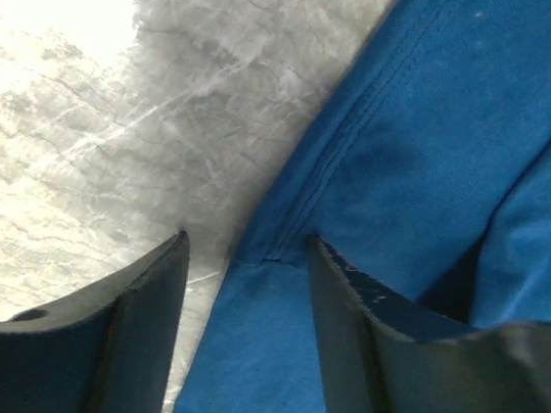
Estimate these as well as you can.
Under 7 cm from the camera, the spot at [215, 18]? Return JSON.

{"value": false}

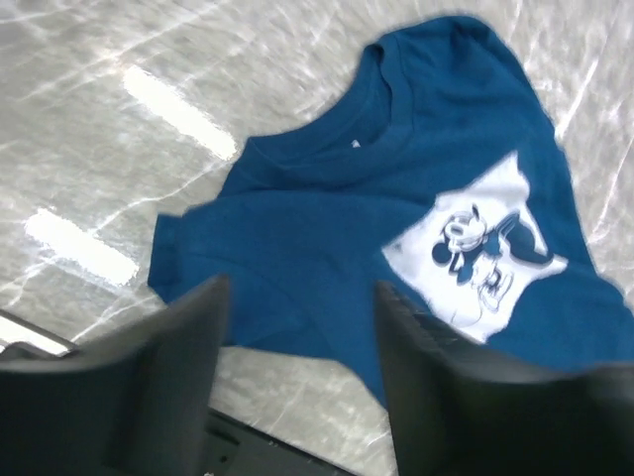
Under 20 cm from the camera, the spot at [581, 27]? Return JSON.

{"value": false}

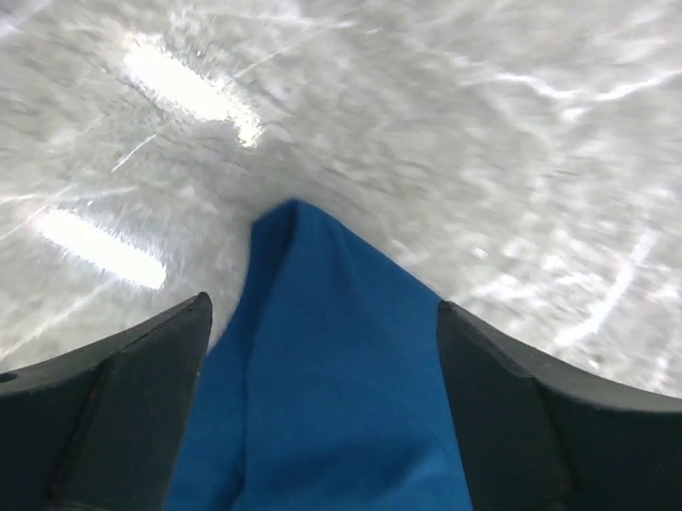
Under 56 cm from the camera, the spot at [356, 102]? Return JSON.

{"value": true}

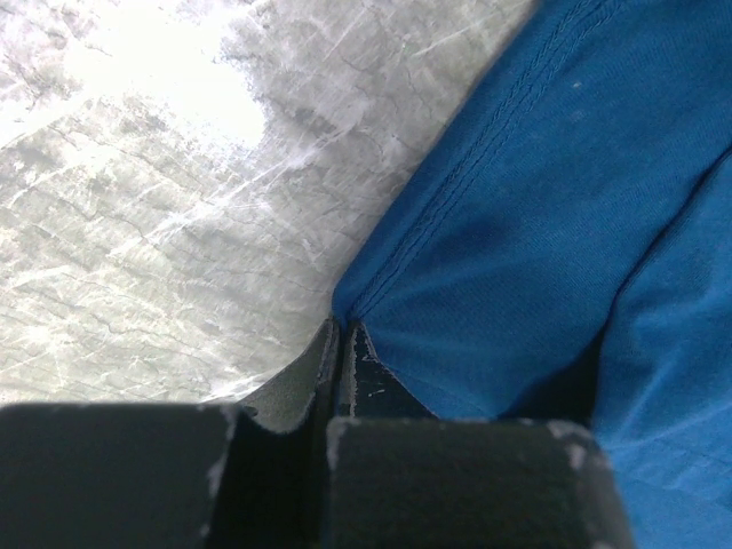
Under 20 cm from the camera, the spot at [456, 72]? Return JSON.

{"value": true}

